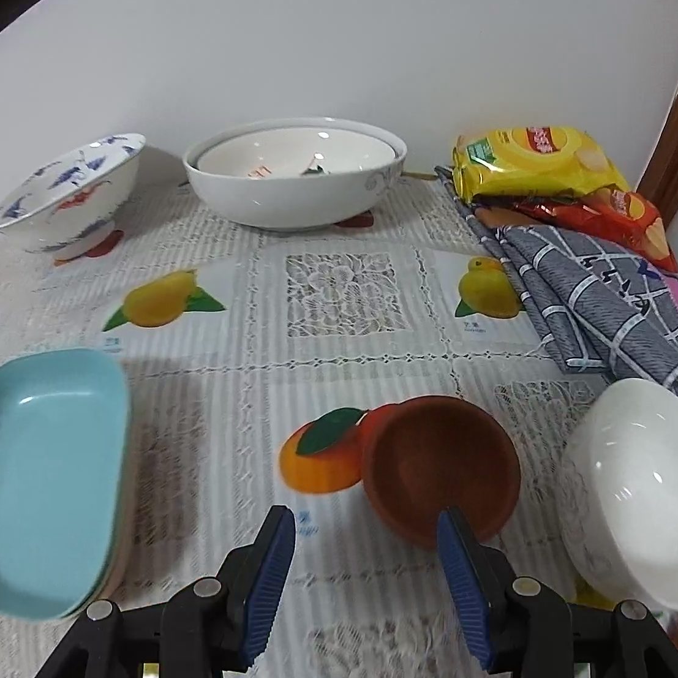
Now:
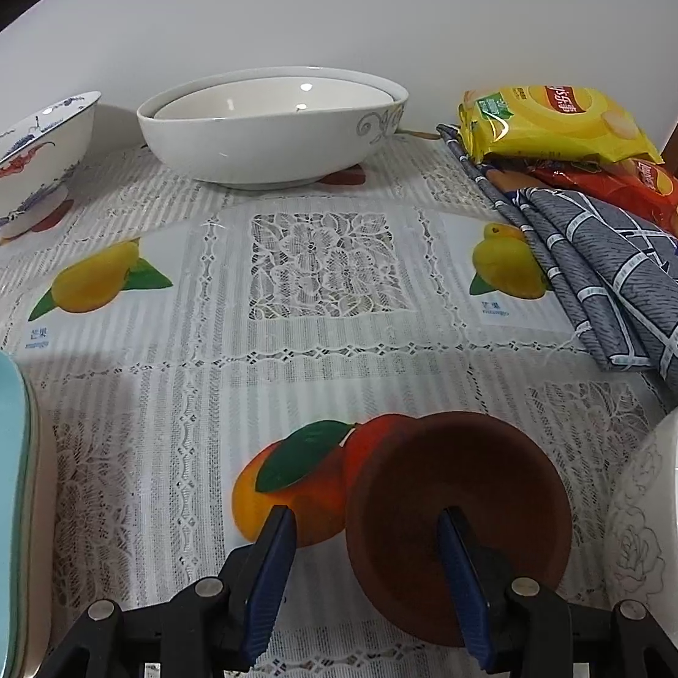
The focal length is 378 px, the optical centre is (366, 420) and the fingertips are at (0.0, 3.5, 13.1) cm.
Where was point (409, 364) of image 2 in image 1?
[406, 369]
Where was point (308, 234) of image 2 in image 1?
[329, 271]
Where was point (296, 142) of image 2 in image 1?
[316, 196]
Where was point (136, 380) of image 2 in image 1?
[203, 379]
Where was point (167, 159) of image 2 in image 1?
[209, 202]
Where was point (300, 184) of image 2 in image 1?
[321, 228]
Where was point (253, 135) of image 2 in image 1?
[281, 191]
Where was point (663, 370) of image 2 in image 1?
[613, 369]
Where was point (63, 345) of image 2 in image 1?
[136, 351]
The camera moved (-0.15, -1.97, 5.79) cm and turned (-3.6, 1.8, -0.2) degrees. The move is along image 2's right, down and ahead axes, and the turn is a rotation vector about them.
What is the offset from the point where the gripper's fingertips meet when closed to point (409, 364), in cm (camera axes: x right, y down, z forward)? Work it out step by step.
In image 1: (406, 369)
Lens distortion: small
Without the rotation = (406, 369) rotated by (3.6, -1.8, 0.2) degrees = (395, 345)
Parallax in y = 345 - 364 = -19 px
Pixels from centre = 345 - 420 = -75 px
Depth = (focal length * move down - pixels from centre * move ahead) / parallax = (378 * (-1.97) - (-75) * 5.79) / (-19) = (-744.66 - (-434.25)) / (-19) = -310.41 / (-19) = 16.3 cm
Right of the camera = (x - centre x) * depth / focal length = (409 - 366) * 16.3 / 378 = 1.9 cm
Down from the camera = (y - centre y) * depth / focal length = (364 - 420) * 16.3 / 378 = -2.4 cm
From the fingertips = (right, down, depth) - fingertips = (1.9, -2.4, 16.3) - (0.0, 3.5, 13.1) = (1.9, -5.9, 3.2) cm
If I closed now, would that point be between the fingertips? no
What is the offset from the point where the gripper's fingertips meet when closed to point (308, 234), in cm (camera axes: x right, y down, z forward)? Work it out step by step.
In image 1: (329, 271)
Lens distortion: too large to triangulate
Estimated depth ≈ 19.1 cm
Right of the camera ≈ -3.2 cm
Down from the camera ≈ -10.4 cm
From the fingertips = (right, down, depth) - fingertips = (-3.2, -10.4, 19.1) - (0.0, 3.5, 13.1) = (-3.2, -13.9, 6.0) cm
If I closed now, would that point be between the fingertips? no
